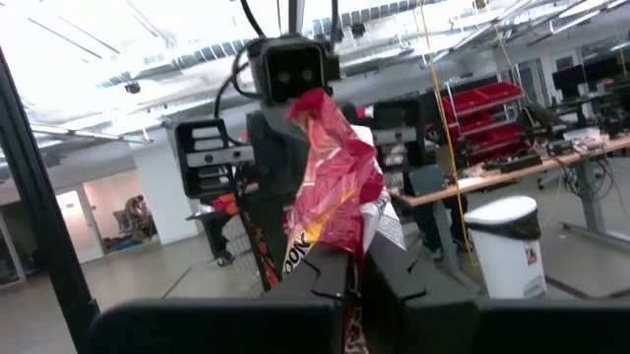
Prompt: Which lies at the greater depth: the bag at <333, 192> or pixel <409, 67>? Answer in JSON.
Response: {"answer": "pixel <409, 67>"}

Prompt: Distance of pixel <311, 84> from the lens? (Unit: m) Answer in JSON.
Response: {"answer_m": 0.25}

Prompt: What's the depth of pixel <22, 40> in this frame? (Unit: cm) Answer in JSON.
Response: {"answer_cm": 300}

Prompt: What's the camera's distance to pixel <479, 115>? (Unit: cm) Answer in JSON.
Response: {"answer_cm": 402}

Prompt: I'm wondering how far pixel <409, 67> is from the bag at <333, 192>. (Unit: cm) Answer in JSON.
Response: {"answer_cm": 528}

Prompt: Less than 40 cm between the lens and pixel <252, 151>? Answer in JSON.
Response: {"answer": true}

